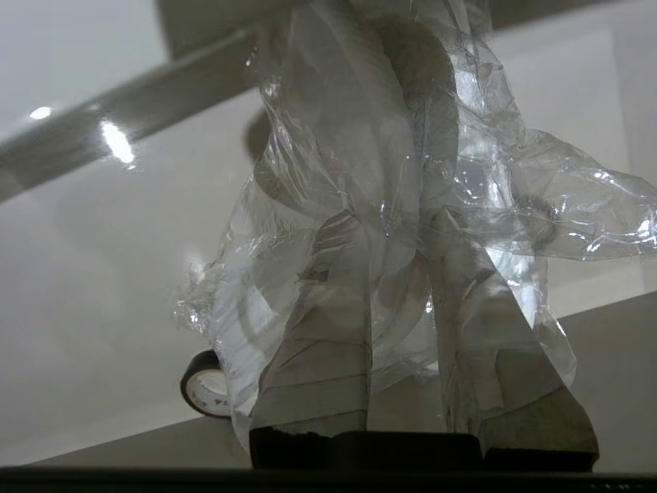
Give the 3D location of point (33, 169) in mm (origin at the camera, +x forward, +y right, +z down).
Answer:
(270, -173, -45)

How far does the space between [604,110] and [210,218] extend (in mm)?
228

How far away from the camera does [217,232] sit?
27.9 cm

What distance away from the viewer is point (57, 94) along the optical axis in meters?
0.244

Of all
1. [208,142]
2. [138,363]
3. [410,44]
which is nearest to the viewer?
[410,44]

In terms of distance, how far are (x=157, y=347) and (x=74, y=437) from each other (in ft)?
0.507

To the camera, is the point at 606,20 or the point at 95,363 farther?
the point at 95,363

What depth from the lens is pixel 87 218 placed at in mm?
284

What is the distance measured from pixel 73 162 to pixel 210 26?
4.66 inches

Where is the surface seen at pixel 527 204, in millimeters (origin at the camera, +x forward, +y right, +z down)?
(208, 97, -20)

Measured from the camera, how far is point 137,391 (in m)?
0.365

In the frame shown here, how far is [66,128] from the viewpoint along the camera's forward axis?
0.832ft

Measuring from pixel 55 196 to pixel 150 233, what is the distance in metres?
0.059

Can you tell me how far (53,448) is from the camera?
0.416 metres

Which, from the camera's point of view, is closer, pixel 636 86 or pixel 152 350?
pixel 636 86

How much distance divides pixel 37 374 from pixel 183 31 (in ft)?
0.982

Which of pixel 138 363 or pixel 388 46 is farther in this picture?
pixel 138 363

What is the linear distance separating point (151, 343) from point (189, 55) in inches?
8.25

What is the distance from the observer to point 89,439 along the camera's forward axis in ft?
1.331

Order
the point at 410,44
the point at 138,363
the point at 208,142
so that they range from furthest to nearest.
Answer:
the point at 138,363 → the point at 208,142 → the point at 410,44

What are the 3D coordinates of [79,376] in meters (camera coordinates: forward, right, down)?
(0.360, -0.197, 0.103)

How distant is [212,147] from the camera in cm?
25.2

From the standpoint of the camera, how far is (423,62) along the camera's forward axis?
0.177m
